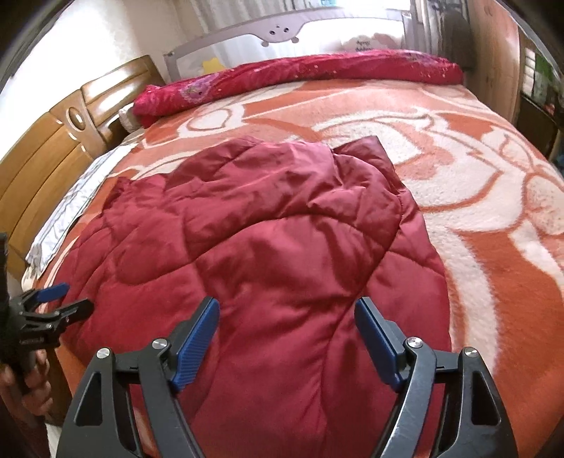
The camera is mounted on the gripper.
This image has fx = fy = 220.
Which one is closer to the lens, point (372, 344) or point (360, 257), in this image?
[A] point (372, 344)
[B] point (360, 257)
[A]
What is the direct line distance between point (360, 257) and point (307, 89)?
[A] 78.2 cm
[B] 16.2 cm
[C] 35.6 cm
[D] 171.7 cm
[A]
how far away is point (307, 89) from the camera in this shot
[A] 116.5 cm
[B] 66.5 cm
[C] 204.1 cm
[B]
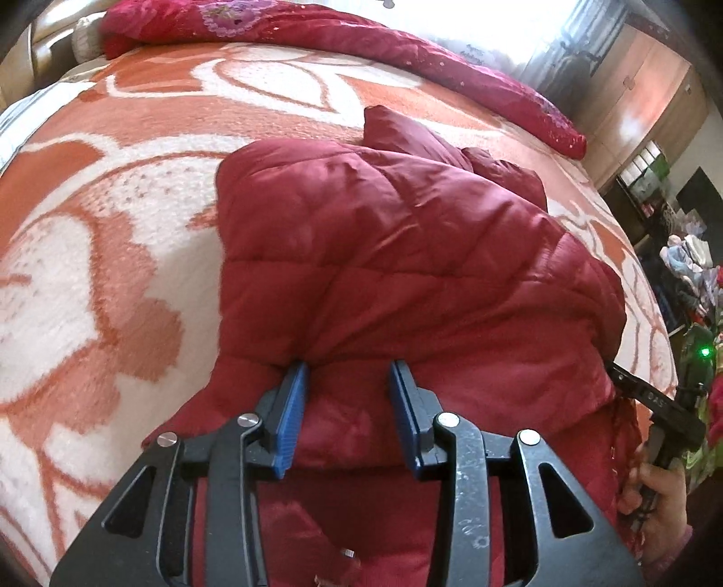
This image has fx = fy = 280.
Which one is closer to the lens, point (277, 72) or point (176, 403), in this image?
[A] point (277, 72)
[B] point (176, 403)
[B]
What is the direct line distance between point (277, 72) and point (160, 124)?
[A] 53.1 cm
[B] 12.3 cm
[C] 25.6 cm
[C]
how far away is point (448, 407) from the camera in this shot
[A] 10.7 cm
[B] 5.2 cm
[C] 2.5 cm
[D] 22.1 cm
[A]
